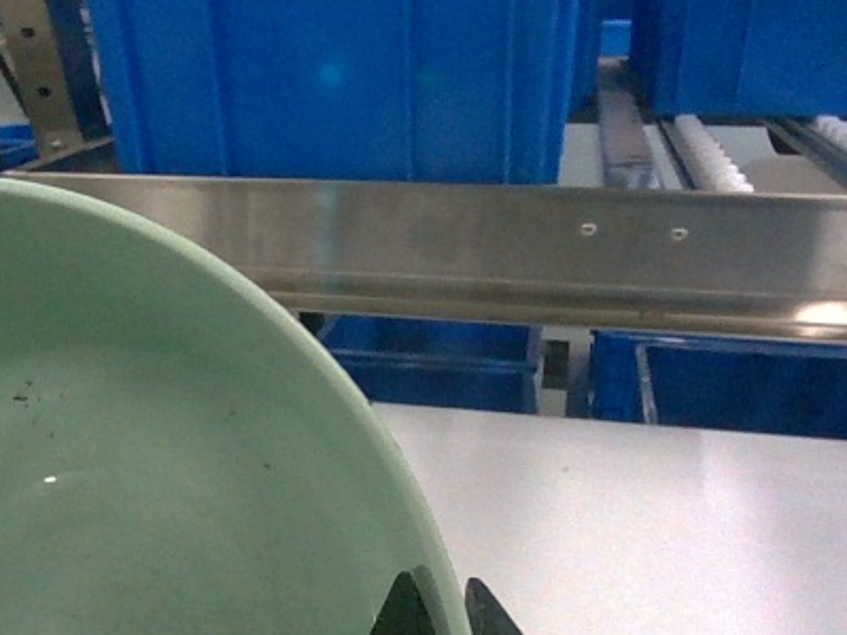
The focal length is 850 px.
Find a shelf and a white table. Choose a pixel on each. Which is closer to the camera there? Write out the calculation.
Shelf: at (559, 253), depth ≈ 58.6 cm
White table: at (771, 625), depth ≈ 49.2 cm
Compare the depths: 49.2 < 58.6
Answer: white table
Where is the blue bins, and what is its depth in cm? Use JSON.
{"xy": [347, 62], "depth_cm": 57.2}
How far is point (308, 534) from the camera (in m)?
0.11
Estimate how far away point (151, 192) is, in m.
0.62
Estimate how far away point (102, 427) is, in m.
0.12
